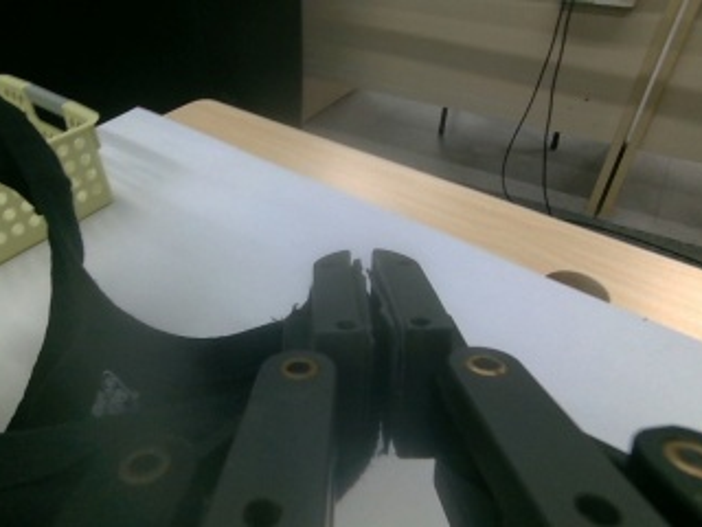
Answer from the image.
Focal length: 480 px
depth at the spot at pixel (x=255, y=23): 116cm
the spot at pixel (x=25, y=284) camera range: 36cm
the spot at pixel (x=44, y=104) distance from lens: 44cm
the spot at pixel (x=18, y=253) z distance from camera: 39cm
